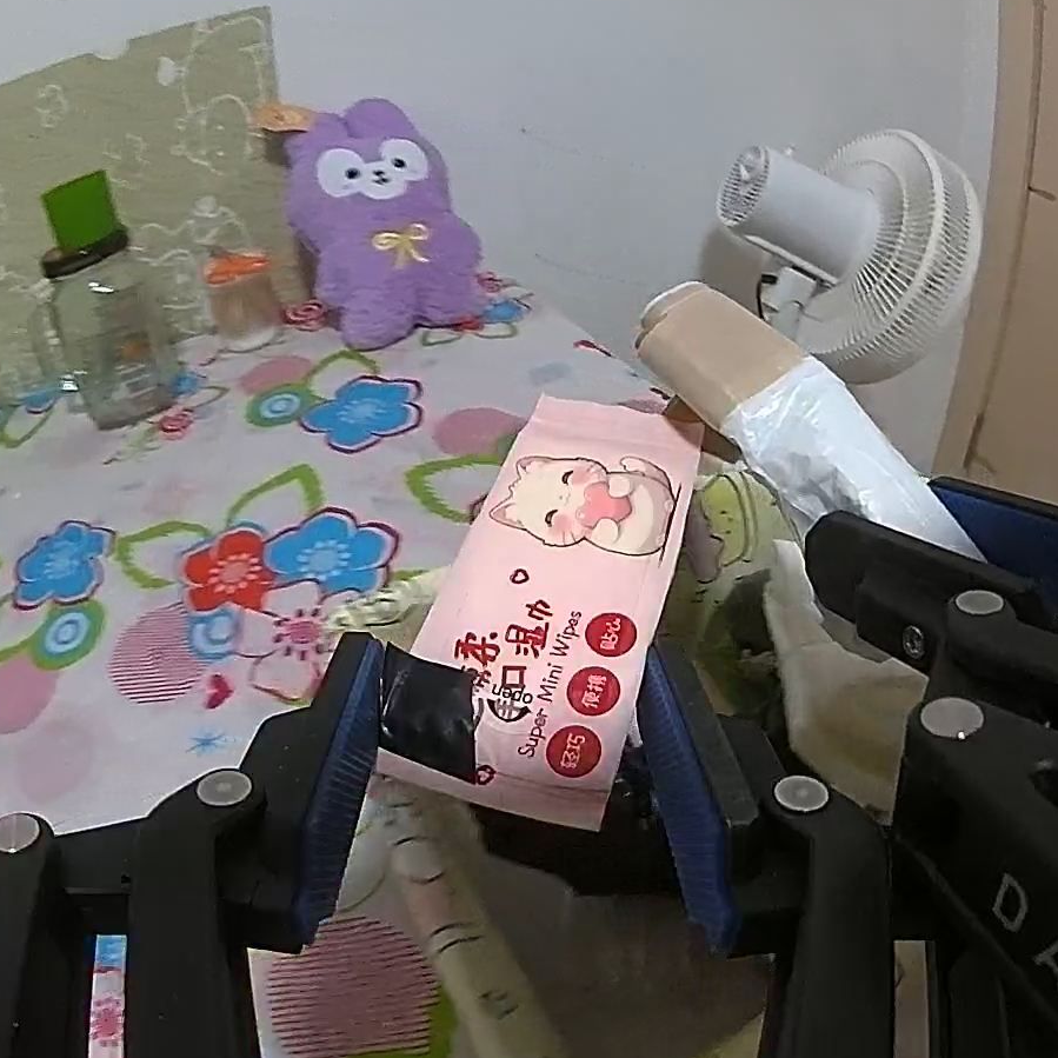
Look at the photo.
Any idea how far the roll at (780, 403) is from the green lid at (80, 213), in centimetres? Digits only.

47.8

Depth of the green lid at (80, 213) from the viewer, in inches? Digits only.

16.5

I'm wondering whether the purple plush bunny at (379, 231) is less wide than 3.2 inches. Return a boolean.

false

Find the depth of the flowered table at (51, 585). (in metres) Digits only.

0.359

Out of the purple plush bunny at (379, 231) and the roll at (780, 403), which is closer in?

roll

